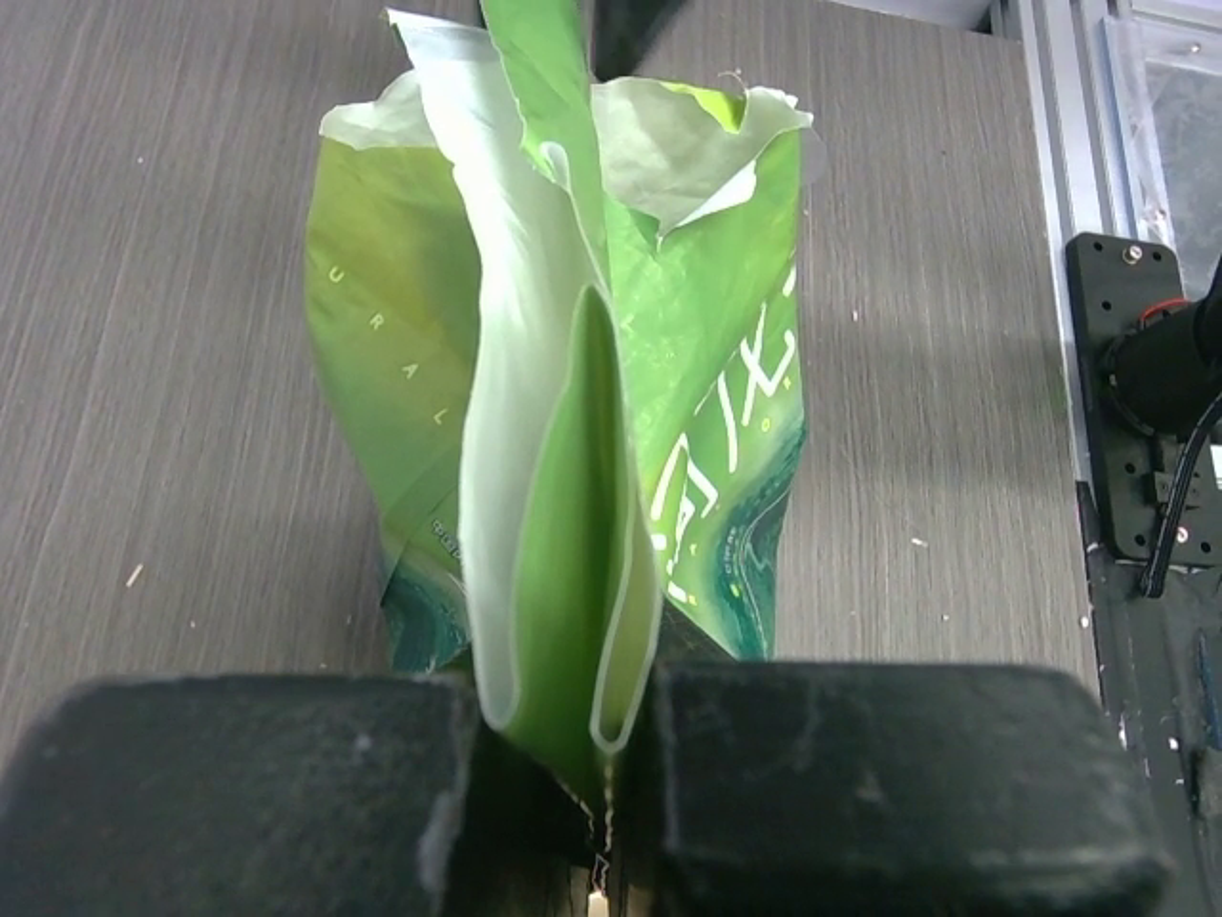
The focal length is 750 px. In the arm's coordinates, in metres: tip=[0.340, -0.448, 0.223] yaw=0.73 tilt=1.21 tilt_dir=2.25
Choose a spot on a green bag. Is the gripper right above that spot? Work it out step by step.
Green bag: pixel (548, 258)
Going straight down, the gripper lands at: (543, 646)
Error right in the image ≈ -0.013 m
Error up in the image ≈ 0.025 m
Image right, in the arm's axes = (cos(yaw), sin(yaw)) = (cos(0.73), sin(0.73)) = (0.745, 0.667)
Image up, in the arm's axes = (-sin(yaw), cos(yaw)) = (-0.667, 0.745)
Move = error right × image right + error up × image up = -0.013 × (0.745, 0.667) + 0.025 × (-0.667, 0.745) = (-0.026, 0.010) m
Goal = tip + move = (0.340, -0.448) + (-0.026, 0.010) = (0.314, -0.438) m
Length of the move = √((-0.026)² + 0.010²) = 0.028 m
Lined up (within 0.02 m)? 0.028 ≥ 0.02, so no
